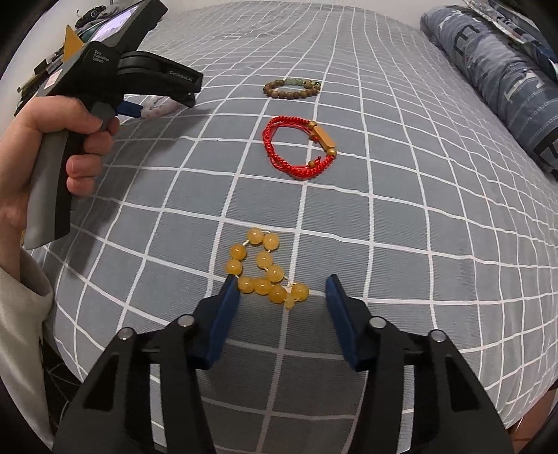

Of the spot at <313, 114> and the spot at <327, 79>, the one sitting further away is the spot at <327, 79>.
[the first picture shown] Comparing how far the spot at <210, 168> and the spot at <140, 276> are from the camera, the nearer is the spot at <140, 276>.
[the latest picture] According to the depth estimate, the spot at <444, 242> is 131 millimetres from the camera.
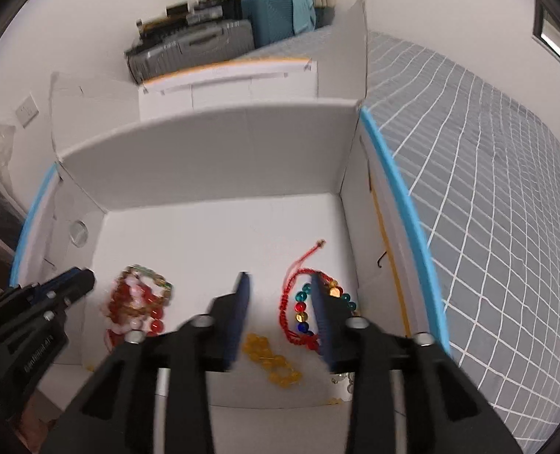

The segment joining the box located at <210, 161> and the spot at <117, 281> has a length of 171 millimetres.
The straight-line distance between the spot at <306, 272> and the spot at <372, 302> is 69 millimetres.
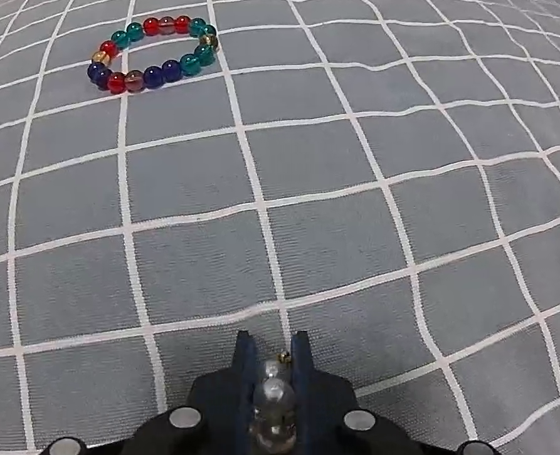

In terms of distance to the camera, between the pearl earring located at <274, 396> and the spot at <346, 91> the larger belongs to the spot at <346, 91>.
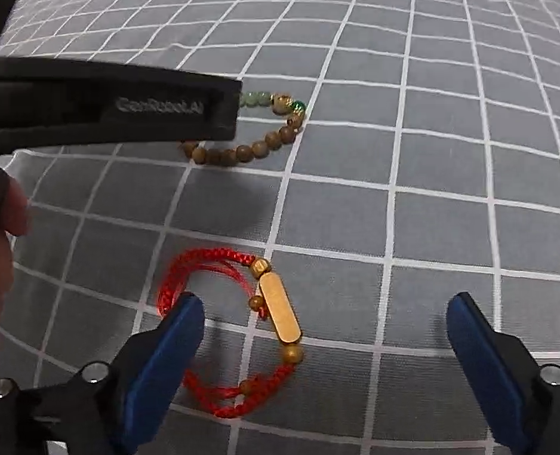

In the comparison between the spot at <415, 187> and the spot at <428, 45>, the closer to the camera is the spot at <415, 187>.
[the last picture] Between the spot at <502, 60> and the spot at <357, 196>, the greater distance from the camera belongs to the spot at <502, 60>.
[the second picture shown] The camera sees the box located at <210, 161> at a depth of 205 millimetres.
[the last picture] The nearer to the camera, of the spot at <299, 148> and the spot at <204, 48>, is the spot at <299, 148>.
